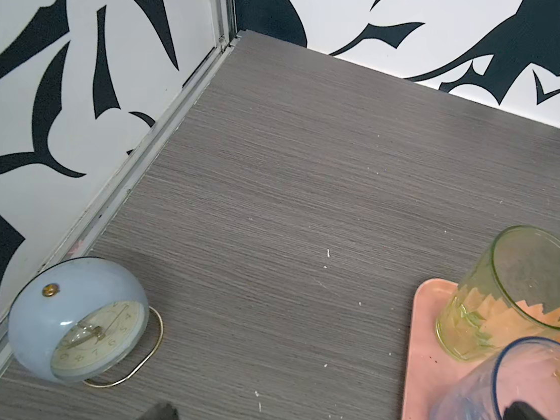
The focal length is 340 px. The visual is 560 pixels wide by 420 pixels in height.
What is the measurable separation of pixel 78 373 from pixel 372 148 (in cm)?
42.6

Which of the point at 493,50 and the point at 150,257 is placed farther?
the point at 493,50

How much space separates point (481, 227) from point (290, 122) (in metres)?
0.315

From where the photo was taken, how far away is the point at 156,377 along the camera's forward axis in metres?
0.326

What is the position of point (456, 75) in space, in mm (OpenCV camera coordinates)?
(331, -233, 598)

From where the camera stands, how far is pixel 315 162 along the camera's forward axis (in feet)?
1.597

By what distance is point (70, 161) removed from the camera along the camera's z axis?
448 mm

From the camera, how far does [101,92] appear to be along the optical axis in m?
0.465

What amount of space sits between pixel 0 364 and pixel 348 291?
1.088 ft

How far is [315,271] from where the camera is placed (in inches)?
15.25

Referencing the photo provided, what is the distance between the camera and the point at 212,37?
26.91 inches

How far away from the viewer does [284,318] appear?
35.6 cm

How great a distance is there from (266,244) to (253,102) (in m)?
0.247

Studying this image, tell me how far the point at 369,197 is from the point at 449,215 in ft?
0.379

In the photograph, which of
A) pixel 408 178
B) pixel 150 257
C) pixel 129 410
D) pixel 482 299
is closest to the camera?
pixel 482 299

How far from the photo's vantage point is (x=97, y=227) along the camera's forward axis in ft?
1.411

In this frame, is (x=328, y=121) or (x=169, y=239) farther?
(x=328, y=121)

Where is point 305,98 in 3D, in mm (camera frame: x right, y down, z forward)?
(48, -171, 569)

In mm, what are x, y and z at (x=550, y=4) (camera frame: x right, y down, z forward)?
(420, -298, 478)

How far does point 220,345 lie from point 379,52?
1.798ft

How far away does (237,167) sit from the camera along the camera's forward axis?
47.7 cm

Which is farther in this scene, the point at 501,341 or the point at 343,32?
the point at 343,32

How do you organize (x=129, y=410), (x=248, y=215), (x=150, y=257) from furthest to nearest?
1. (x=248, y=215)
2. (x=150, y=257)
3. (x=129, y=410)
